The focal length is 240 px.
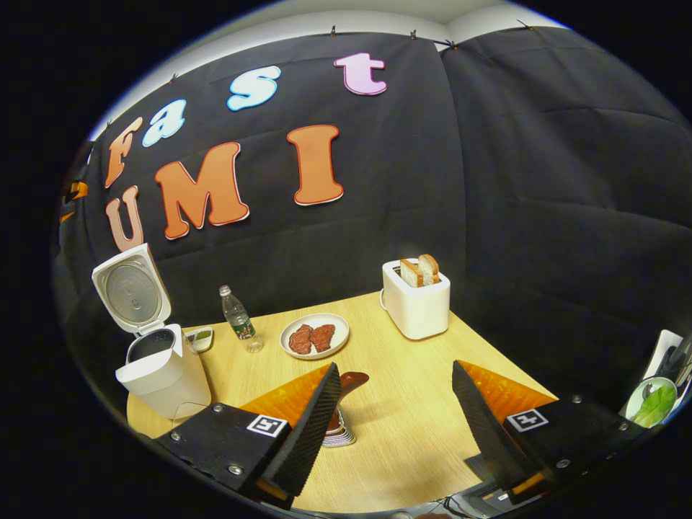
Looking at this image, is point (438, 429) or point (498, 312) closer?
point (438, 429)

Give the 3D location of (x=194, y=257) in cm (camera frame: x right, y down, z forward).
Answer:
(-53.8, -1.0, 68.0)

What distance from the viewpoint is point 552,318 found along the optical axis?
475 mm

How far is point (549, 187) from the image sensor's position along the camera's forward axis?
421 mm

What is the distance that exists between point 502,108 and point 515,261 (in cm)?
59.7

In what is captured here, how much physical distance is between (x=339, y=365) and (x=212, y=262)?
567 mm

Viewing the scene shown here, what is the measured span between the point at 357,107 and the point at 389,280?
63.8 cm

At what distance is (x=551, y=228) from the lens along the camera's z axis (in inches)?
17.63

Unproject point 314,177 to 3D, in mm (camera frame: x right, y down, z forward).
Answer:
(-107, -286, 676)

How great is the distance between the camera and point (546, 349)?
1.624 feet

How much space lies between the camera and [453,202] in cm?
76.4

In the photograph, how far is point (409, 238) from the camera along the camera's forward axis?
0.79 m

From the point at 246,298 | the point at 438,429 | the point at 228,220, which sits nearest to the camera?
the point at 438,429

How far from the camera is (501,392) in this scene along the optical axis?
0.08m

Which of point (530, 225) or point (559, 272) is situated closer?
point (559, 272)

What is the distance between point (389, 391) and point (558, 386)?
68.7 centimetres

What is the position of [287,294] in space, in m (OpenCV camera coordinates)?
(-0.209, 0.137, 0.793)

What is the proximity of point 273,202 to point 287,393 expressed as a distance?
67.5cm

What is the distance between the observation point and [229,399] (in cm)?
39.3

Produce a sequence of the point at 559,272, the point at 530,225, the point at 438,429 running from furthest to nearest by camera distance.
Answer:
the point at 530,225 > the point at 559,272 > the point at 438,429

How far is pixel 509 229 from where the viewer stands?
0.60 metres

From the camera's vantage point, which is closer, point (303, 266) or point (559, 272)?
point (559, 272)

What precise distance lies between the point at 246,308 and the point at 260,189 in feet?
1.53
